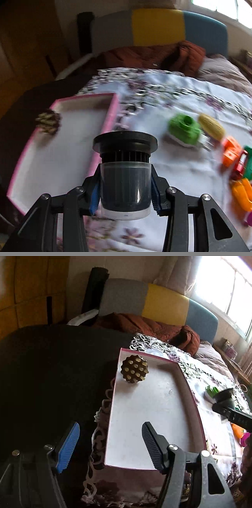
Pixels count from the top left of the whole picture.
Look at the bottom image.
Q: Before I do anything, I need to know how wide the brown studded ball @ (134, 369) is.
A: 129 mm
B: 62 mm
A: B
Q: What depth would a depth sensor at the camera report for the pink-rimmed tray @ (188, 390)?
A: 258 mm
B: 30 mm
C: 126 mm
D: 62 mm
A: A
